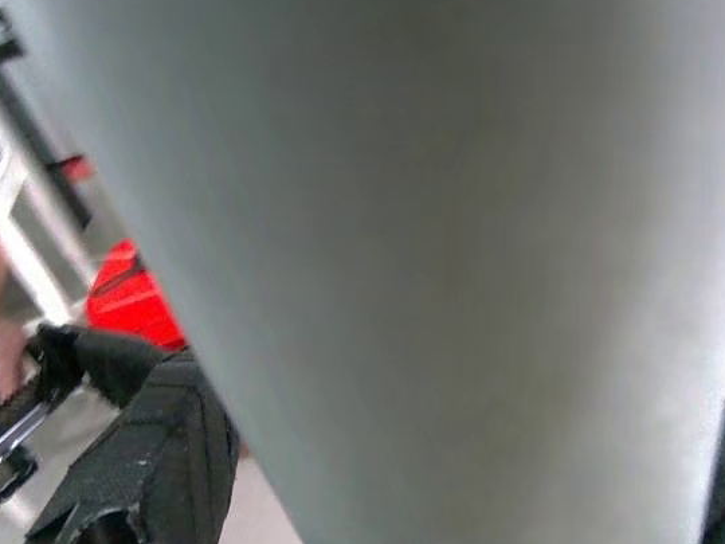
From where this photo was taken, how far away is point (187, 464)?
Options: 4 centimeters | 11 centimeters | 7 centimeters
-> 7 centimeters
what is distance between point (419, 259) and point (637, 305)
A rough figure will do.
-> 2 centimeters.
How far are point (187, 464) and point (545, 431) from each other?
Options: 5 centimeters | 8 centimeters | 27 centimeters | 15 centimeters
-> 5 centimeters
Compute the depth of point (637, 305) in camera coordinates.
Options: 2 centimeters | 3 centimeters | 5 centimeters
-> 5 centimeters
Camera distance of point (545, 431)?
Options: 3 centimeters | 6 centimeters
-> 6 centimeters
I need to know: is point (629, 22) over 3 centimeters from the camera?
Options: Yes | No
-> Yes
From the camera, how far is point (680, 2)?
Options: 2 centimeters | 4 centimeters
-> 4 centimeters
